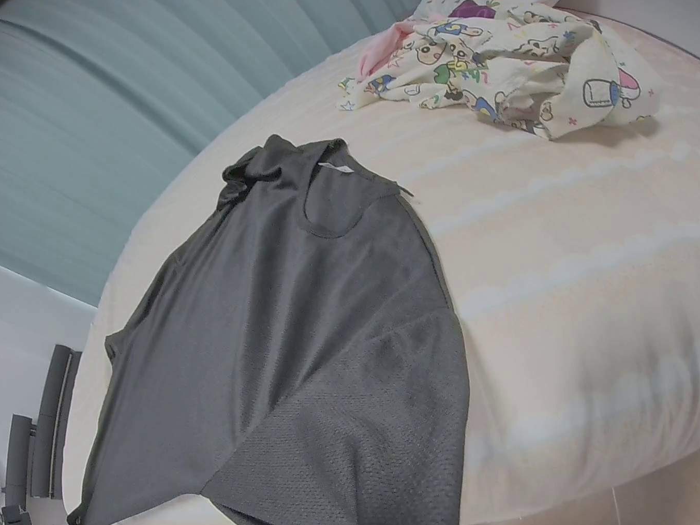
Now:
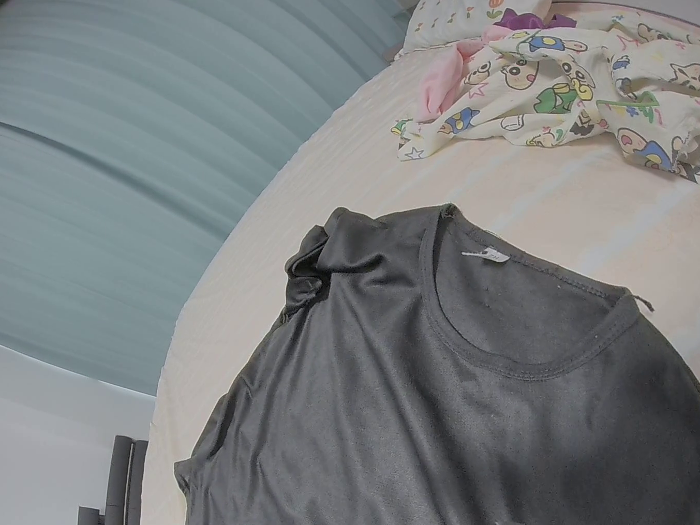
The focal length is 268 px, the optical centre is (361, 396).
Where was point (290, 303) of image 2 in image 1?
[222, 200]
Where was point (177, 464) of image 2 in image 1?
[108, 337]
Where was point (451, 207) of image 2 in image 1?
[340, 141]
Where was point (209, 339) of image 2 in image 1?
[158, 239]
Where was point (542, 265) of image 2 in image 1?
[370, 175]
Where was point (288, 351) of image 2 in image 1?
[209, 236]
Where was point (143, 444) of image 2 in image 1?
[79, 355]
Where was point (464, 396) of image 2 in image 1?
[292, 250]
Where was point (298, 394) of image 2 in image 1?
[206, 264]
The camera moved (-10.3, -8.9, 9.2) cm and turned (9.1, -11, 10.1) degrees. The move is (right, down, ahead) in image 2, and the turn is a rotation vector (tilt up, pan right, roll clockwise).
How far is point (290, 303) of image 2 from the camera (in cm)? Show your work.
In image 1: (222, 200)
Lens distortion: too large to triangulate
Depth ≈ 30.9 cm
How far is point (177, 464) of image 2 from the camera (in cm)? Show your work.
In image 1: (108, 337)
Lens distortion: too large to triangulate
Depth ≈ 45.7 cm
